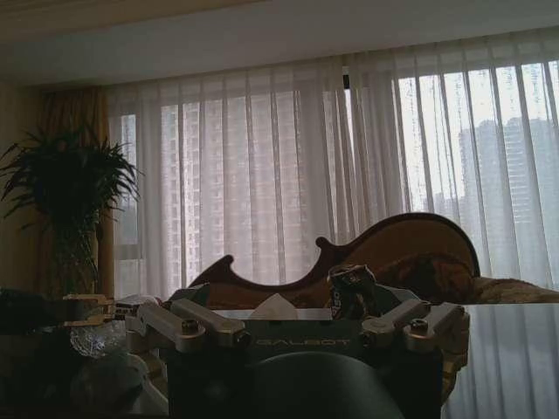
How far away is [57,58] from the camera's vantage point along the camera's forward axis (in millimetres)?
2250

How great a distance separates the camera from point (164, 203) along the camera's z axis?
272.8cm

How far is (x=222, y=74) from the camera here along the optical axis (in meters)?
2.762

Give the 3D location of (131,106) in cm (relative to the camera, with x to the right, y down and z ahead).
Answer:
(-121.9, -89.9, 287.2)

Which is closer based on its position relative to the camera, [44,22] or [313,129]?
[44,22]

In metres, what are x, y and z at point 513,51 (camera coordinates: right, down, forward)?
(1.723, -1.166, 2.457)

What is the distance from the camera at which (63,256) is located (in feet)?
6.662

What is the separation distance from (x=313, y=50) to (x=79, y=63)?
161.8 centimetres

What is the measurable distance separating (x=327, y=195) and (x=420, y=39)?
1.236 meters

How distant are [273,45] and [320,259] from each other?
1463 millimetres

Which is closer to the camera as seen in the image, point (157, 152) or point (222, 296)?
point (222, 296)

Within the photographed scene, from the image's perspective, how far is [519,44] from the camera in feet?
8.055

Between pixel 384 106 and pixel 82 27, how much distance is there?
205.3 cm

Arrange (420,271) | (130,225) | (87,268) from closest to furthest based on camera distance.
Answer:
(420,271) < (87,268) < (130,225)

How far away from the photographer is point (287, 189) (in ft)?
8.501

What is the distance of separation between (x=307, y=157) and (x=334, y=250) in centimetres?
93.5

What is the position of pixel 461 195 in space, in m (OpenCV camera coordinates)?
(1.316, -0.122, 2.405)

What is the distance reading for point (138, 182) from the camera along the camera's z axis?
279.2cm

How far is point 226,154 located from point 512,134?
2081mm

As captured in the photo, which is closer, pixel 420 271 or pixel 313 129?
pixel 420 271

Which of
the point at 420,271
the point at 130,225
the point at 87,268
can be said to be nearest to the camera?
the point at 420,271

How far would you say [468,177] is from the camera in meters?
2.411

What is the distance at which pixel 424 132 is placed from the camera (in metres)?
2.491
